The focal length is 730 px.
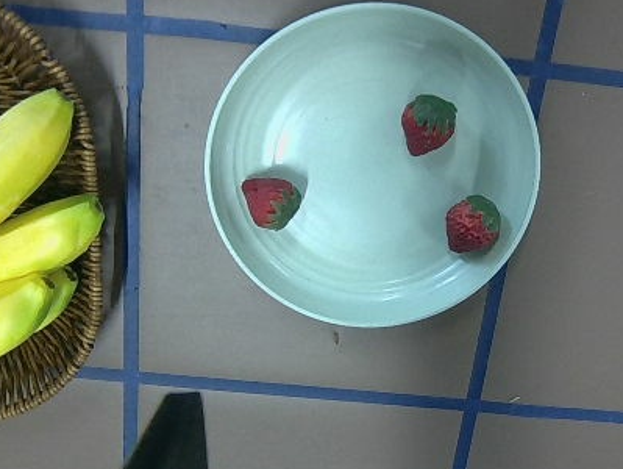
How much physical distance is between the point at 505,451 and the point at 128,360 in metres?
0.277

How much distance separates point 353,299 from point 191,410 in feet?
1.111

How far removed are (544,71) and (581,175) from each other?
0.072m

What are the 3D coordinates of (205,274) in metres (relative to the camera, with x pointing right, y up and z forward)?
(-0.069, -0.026, 0.487)

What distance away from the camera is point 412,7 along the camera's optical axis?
0.419 m

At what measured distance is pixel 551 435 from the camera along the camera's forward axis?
0.523 m

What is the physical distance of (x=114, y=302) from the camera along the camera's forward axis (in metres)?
0.497

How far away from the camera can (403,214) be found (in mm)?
459

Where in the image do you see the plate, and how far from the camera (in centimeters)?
(358, 89), 43.2 centimeters

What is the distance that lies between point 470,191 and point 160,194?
0.640 ft

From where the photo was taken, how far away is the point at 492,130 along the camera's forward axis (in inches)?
17.09

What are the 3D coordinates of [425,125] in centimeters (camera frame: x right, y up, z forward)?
(6.4, 6.1, 40.7)

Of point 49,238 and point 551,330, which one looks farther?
point 551,330

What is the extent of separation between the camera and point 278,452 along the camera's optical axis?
53.7 cm

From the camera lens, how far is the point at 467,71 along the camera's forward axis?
0.418m

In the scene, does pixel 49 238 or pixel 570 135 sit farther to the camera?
pixel 570 135

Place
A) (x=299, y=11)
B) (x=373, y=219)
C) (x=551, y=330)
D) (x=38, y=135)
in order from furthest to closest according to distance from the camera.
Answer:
(x=551, y=330) → (x=373, y=219) → (x=299, y=11) → (x=38, y=135)

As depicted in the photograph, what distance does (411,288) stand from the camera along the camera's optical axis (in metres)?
0.468
